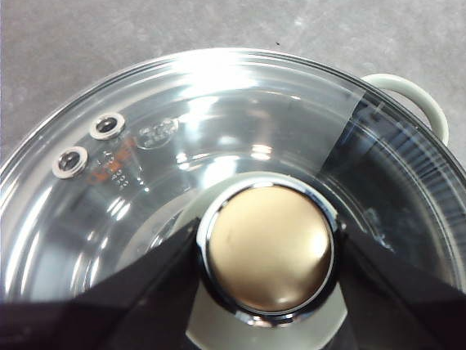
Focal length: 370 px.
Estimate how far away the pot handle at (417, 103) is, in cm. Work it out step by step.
Actual size ~ 5.5 cm
Opposite edges: (379, 73), (448, 128)
Size in pixels = sqrt((448 - 379)**2 + (128 - 73)**2) = 88 px
Depth = focal length * actual size / size in pixels = 370 * 5.5 / 88 = 23.1 cm
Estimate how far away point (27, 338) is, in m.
0.052
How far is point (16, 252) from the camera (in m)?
0.163
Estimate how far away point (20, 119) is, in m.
0.336
